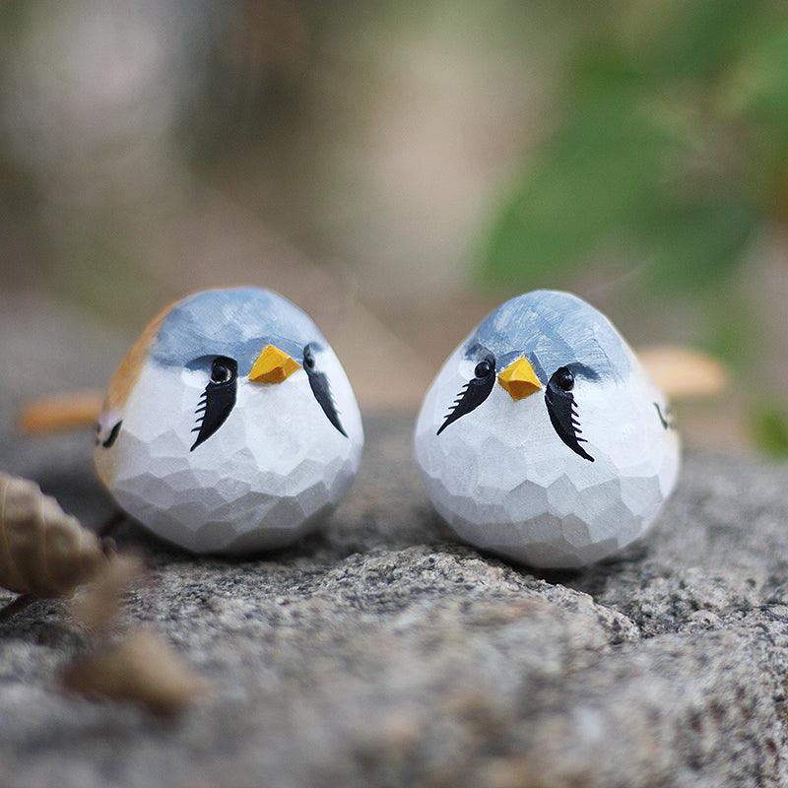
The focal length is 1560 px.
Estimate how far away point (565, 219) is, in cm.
32.4
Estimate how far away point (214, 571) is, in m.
0.246
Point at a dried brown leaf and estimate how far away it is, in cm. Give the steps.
Position in the image: (138, 675)
Edge pixels: (67, 667), (207, 683)
Size in the image = √((207 - 67)² + (683 - 667)²) = 141 px
Real size ≈ 1.7 cm
Distance = focal length × real size / size in the image = 1560 × 1.7 / 141 = 18.8 cm
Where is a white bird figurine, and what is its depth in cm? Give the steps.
Position in the image: (547, 436)
Edge pixels: (505, 302), (584, 562)
Size in the image = √((584 - 505)² + (562 - 302)²) = 272 px
Real size ≈ 4.1 cm
Distance = focal length × real size / size in the image = 1560 × 4.1 / 272 = 23.5 cm
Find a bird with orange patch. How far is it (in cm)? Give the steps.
Position in the image: (229, 424)
Edge pixels: (164, 538), (296, 307)
Size in the image = √((296 - 164)² + (538 - 307)²) = 266 px
Real size ≈ 4.1 cm
Distance = focal length × real size / size in the image = 1560 × 4.1 / 266 = 24.0 cm
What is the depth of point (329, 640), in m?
0.209
